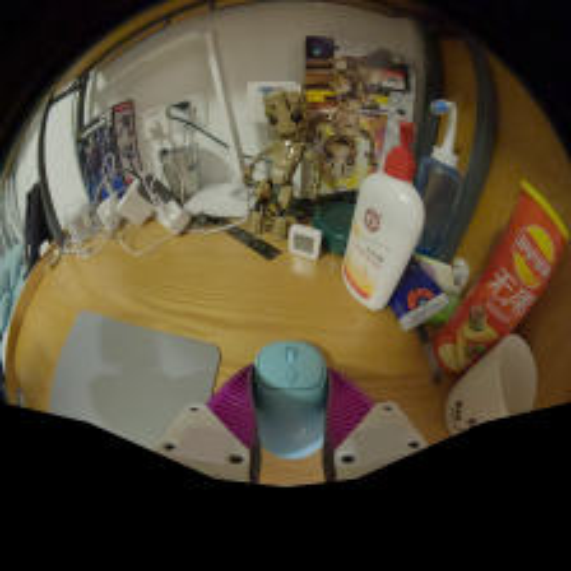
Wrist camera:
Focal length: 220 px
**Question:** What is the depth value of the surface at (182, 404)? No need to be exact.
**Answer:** 17 cm

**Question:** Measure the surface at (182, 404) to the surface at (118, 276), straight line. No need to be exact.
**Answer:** 24 cm

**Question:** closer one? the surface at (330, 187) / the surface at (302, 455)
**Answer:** The surface at (302, 455)

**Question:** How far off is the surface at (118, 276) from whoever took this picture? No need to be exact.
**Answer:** 28 cm

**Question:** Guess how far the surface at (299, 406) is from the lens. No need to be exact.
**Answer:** 12 cm

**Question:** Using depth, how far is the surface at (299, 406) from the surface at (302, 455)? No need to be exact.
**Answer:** 6 cm

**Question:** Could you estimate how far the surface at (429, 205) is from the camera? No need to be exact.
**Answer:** 26 cm

